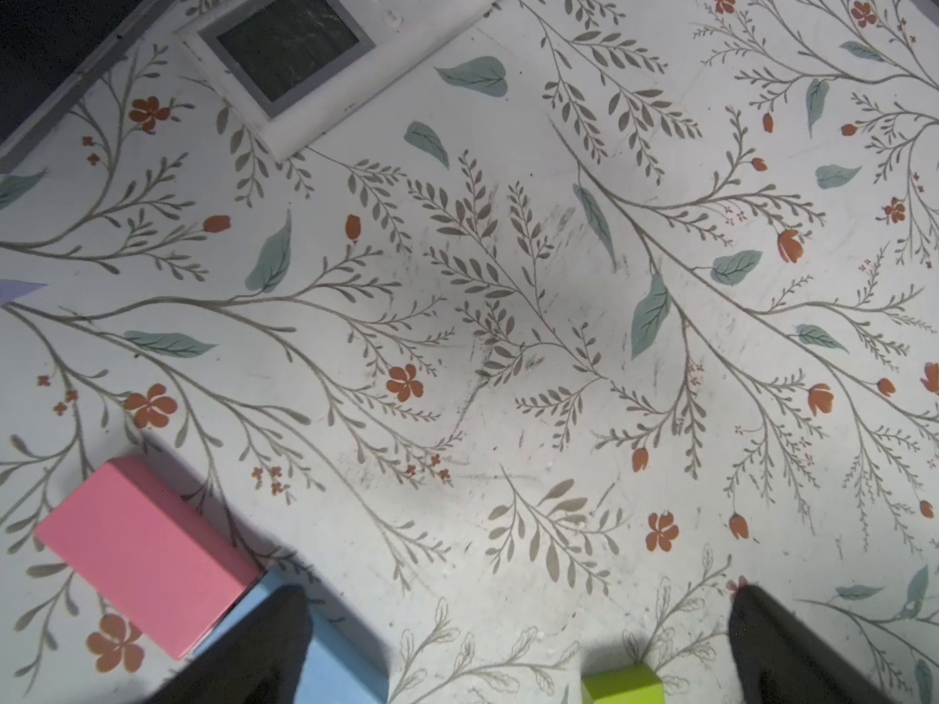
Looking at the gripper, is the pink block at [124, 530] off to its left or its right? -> Confirmed: left.
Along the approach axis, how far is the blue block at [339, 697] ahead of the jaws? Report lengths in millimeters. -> Roughly 24 millimeters.
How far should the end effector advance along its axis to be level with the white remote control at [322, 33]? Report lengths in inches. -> Looks like 5.7 inches.
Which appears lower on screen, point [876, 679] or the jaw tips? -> Point [876, 679] is lower in the image.
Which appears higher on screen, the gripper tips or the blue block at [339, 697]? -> The gripper tips are higher in the picture.
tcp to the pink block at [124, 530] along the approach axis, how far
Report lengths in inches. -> 1.7 inches or so.
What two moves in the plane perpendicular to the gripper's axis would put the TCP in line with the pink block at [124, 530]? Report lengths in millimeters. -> In the gripper's own frame, pointing the fingers straight at the pink block at [124, 530] calls for a shift of 128 millimeters to the left and 24 millimeters down.
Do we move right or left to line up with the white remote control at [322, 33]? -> I'm going with left.
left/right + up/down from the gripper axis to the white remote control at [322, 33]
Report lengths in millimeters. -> You'd move 76 millimeters to the left and 115 millimeters up.
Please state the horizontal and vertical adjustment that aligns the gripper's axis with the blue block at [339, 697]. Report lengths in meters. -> The in-plane displacement from the gripper axis to the blue block at [339, 697] amounts to 0.061 meters to the left and 0.079 meters down.
